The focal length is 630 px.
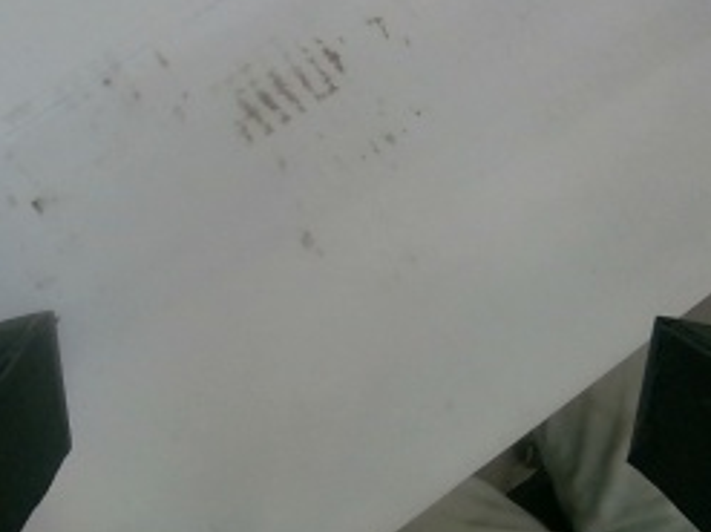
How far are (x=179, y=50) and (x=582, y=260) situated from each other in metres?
0.258

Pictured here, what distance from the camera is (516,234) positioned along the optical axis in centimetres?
37.3

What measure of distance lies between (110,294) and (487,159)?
22.4 cm

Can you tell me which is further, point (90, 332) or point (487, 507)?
point (487, 507)

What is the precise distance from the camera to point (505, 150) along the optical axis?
0.375 m

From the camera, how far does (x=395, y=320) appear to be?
0.353m

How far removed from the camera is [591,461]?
0.528 meters

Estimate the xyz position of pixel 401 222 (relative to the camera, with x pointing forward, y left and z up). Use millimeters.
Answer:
(358, -25, 24)

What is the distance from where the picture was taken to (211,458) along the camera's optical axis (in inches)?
12.82

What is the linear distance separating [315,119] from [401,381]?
0.504 feet

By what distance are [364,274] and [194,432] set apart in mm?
127

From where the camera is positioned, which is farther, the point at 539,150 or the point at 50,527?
the point at 539,150

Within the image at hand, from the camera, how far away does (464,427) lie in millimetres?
358

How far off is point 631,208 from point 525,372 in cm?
11.7

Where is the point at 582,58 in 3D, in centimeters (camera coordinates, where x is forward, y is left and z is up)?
(38.9, -13.2, 12.2)

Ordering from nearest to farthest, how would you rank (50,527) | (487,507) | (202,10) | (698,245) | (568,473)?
(50,527), (202,10), (698,245), (487,507), (568,473)

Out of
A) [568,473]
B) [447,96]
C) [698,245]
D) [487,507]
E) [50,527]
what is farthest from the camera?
[568,473]

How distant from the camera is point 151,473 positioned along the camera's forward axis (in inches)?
12.51

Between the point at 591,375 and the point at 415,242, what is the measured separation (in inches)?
5.10

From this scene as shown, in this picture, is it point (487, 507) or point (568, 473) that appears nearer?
point (487, 507)

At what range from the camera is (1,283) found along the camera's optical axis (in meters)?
0.308

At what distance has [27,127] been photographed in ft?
1.040

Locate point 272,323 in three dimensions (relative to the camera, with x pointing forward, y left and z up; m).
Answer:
(0.338, 0.046, -0.032)
